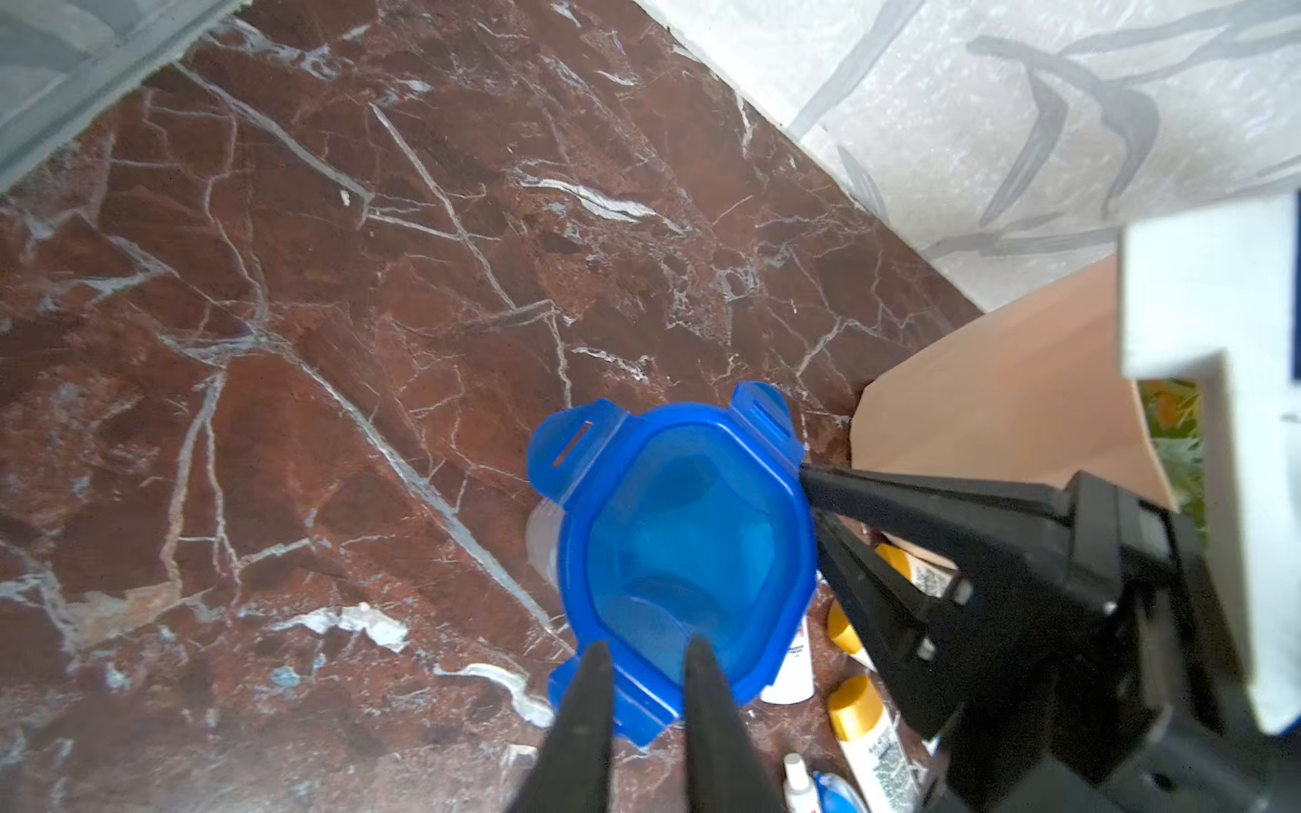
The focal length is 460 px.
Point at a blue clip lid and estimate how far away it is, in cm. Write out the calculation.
Location: (720, 580)
Opposite edges: (560, 590), (811, 522)
Apparent size = sqrt((811 - 560)^2 + (590 - 522)^2) = 260 px
Real size: about 8.6 cm
Distance from the camera = focal length * real size / apparent size = 460 * 8.6 / 260 = 15.2 cm
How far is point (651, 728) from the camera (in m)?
0.14
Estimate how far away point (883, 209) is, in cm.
49.4
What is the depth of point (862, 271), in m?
0.44
